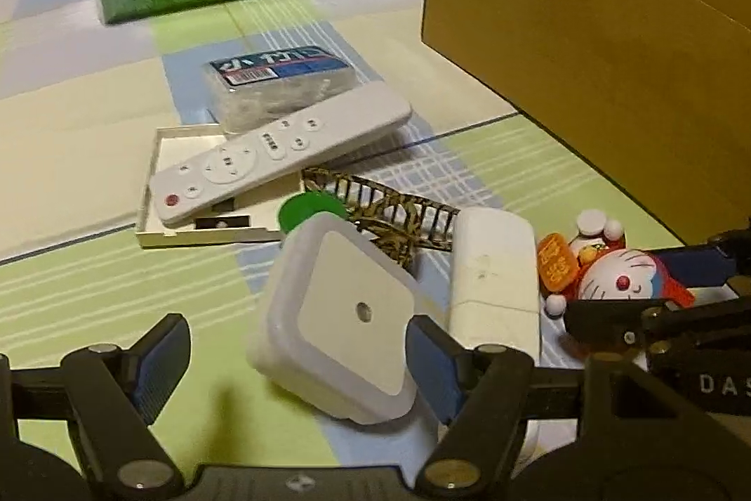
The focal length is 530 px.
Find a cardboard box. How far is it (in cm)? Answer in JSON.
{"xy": [692, 79], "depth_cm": 20.6}
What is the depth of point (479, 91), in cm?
35.7
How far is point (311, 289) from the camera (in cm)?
16.6
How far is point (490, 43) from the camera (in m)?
0.34
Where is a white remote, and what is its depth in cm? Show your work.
Position in the image: (356, 116)
Endpoints: (153, 202), (403, 97)
Apparent size = sqrt((403 - 153)^2 + (202 - 97)^2) = 271 px
Real size: about 14.6 cm
Distance = focal length * real size / apparent size = 530 * 14.6 / 271 = 28.6 cm
